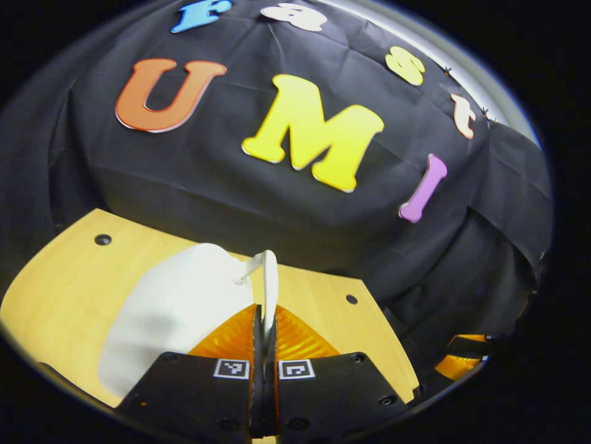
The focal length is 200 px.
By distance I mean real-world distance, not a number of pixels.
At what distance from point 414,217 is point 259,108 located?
653mm

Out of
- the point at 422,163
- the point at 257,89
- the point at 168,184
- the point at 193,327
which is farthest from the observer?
the point at 422,163

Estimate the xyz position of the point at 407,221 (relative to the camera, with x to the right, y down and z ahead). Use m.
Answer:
(0.426, -0.003, 0.653)

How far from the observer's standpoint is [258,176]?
47.2 cm

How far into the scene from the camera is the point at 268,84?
0.365 metres

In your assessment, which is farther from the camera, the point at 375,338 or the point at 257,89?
the point at 375,338

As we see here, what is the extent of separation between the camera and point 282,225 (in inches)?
21.78

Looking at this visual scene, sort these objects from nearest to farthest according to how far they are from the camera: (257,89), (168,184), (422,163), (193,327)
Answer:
(193,327), (257,89), (168,184), (422,163)

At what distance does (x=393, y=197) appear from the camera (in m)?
0.586

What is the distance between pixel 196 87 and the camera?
1.068 ft

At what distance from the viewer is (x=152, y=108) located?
1.031 feet

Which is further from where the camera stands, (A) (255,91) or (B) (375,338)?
(B) (375,338)

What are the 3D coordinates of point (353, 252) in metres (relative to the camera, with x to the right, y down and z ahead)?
(0.209, 0.121, 0.667)

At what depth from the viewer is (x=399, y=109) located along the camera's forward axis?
18.01 inches

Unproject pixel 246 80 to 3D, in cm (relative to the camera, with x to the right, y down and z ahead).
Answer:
(-10.4, -40.0, 35.0)

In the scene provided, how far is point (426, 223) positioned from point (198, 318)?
0.824 meters

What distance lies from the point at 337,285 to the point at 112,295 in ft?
2.198

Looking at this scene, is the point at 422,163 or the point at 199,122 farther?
the point at 422,163

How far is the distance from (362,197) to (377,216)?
0.343 feet

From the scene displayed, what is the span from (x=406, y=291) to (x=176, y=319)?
94.6cm

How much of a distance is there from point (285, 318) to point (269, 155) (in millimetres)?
429

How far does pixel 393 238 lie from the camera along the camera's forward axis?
0.675 m

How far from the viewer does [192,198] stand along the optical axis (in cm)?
46.3
